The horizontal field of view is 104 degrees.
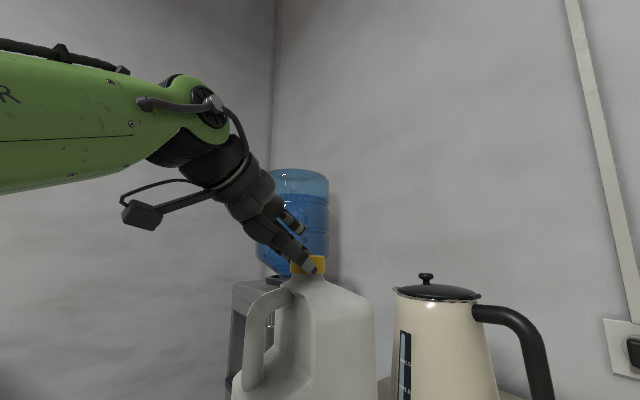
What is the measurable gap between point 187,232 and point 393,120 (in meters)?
1.092

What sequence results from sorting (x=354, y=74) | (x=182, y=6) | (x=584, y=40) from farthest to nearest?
(x=182, y=6) > (x=354, y=74) > (x=584, y=40)

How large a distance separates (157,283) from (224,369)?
1.819ft

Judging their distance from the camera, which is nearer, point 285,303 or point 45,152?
point 45,152

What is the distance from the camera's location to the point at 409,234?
743 mm

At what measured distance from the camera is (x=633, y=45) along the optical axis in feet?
1.435

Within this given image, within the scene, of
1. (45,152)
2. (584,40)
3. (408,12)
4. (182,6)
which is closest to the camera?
(45,152)

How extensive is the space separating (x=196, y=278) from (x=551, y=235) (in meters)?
1.355

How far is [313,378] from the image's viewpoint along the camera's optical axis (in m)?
0.267

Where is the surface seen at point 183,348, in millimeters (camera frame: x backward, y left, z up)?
(-1181, 641, -698)

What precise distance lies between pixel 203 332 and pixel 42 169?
1374mm

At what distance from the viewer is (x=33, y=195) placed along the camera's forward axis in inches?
37.99

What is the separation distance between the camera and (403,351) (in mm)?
371

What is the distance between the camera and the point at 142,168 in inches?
46.78

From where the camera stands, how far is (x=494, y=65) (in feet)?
2.011

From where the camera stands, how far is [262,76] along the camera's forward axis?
1.662m

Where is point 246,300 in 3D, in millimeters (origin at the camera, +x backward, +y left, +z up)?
(-797, 233, -319)

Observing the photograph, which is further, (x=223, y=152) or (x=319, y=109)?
(x=319, y=109)

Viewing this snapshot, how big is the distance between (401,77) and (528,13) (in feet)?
1.102

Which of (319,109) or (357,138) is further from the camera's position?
(319,109)

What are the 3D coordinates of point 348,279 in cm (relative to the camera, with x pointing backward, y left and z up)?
(-92.2, -10.5, -29.2)

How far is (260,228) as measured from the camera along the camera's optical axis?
0.294 m

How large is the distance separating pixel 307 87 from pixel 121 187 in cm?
101.0
